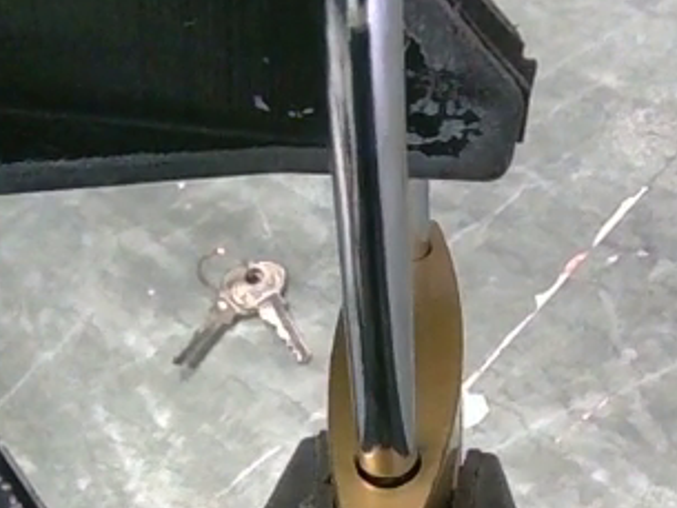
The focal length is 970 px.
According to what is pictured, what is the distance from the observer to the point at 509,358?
29.3cm

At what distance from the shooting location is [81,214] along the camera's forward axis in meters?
0.404

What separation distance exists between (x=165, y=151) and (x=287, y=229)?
23.8 cm

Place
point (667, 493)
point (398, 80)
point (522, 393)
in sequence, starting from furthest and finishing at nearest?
point (522, 393)
point (667, 493)
point (398, 80)

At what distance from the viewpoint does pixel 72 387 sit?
369mm

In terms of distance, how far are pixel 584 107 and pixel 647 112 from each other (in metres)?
0.021

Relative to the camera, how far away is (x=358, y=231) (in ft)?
0.287

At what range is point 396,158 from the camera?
3.32 inches

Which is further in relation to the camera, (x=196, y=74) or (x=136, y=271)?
(x=136, y=271)

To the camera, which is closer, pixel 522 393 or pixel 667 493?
pixel 667 493

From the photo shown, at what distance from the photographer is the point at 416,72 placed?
11.5cm

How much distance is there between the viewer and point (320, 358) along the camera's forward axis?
32.4 centimetres

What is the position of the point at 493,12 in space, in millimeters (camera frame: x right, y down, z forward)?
(20, -30, 121)

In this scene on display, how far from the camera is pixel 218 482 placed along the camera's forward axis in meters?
0.322

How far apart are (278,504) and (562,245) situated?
204 mm

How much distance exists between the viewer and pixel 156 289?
0.370 meters

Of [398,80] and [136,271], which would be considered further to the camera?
[136,271]

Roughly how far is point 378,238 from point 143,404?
0.278m

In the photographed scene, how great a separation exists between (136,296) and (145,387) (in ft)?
0.126

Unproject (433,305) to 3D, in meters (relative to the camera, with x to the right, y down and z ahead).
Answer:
(0.014, 0.007, 0.134)

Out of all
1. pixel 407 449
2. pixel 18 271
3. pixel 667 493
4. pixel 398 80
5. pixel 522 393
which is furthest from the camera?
pixel 18 271

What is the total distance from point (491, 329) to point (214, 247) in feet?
0.384

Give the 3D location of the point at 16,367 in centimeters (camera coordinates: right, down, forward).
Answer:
(-12.4, 4.5, 38.6)
